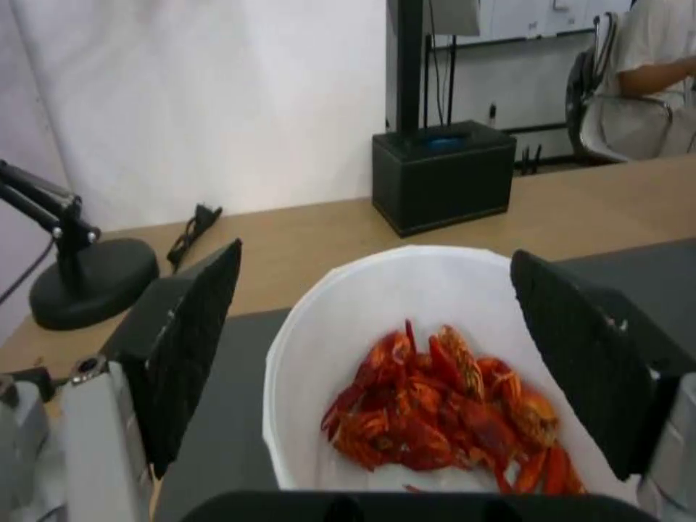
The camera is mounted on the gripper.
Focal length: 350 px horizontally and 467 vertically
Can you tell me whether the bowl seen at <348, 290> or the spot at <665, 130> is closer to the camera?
For the bowl seen at <348, 290> versus the spot at <665, 130>, closer to the camera is the bowl seen at <348, 290>.
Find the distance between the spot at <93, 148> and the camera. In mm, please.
Relative to the camera, the spot at <93, 148> sits at a depth of 574 millimeters.
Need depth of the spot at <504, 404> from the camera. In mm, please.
The estimated depth of the spot at <504, 404> from the camera is 265 millimeters.
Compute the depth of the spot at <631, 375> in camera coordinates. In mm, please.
The spot at <631, 375> lies at roughly 78 millimeters from the camera.
